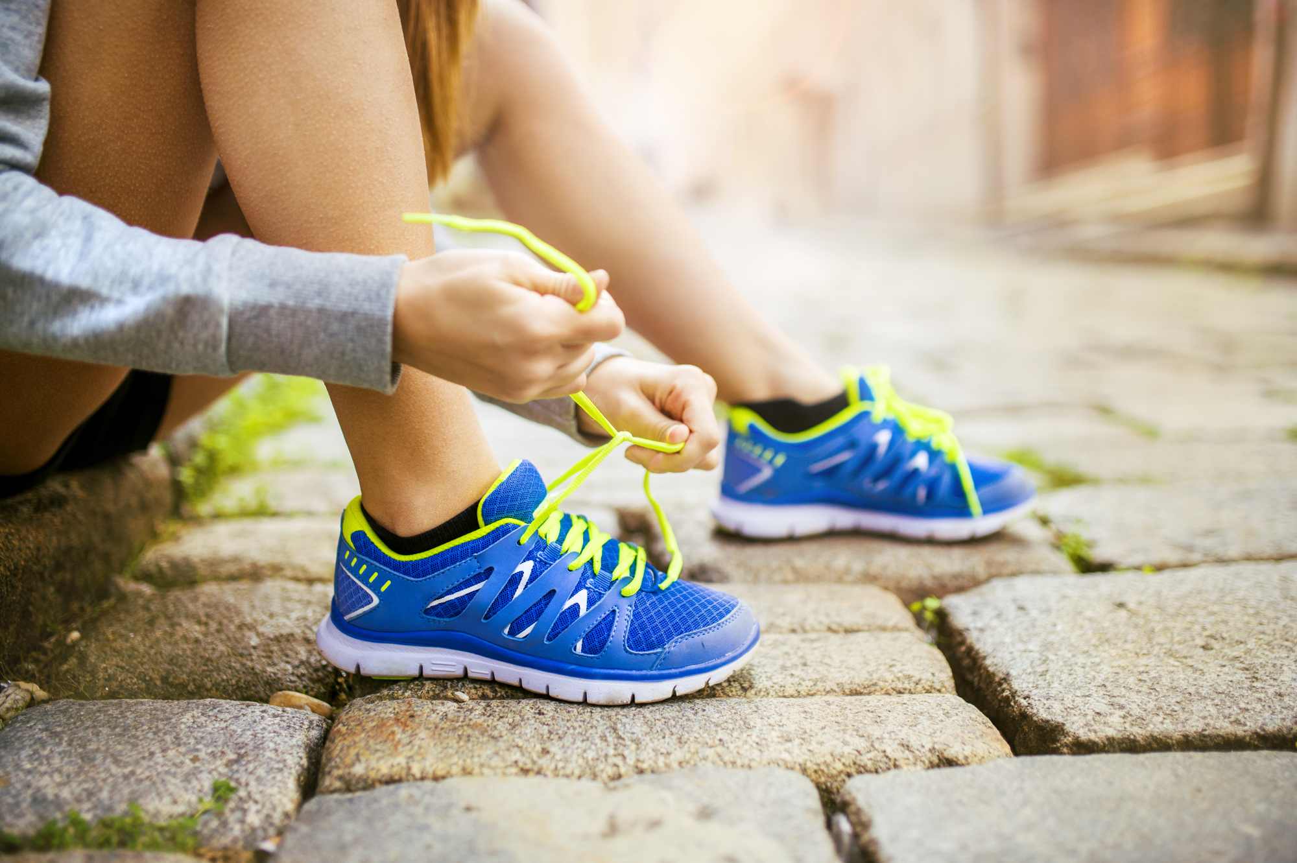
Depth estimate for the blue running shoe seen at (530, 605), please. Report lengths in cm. Around 72.9 cm.
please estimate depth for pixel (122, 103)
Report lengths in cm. Around 67.2 cm.
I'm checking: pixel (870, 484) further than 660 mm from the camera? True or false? True.
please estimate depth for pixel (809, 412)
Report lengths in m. Around 0.989 m.
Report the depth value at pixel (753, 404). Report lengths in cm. Around 99.7 cm.
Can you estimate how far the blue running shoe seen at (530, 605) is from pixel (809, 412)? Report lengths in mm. Around 350 mm.
